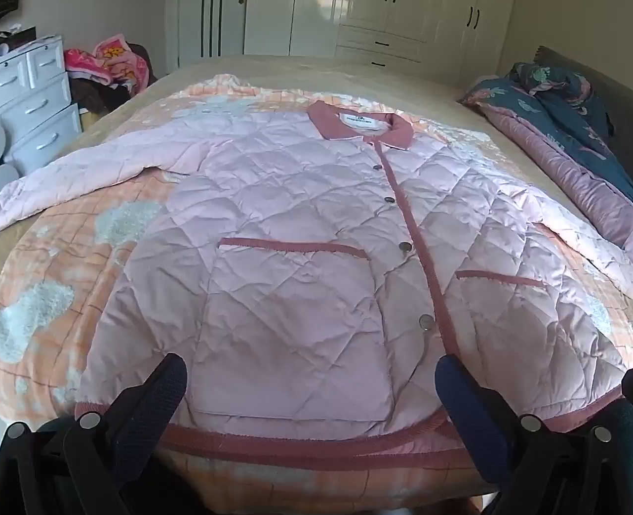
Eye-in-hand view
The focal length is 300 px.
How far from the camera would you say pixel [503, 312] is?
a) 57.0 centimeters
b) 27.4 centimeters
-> b
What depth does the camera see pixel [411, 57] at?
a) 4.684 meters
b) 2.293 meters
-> b
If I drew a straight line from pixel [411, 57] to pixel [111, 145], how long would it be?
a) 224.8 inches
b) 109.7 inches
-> b
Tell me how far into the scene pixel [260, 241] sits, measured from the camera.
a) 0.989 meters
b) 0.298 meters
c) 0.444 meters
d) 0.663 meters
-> b
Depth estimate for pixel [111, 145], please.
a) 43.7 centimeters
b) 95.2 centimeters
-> a
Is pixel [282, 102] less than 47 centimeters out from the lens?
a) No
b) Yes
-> a
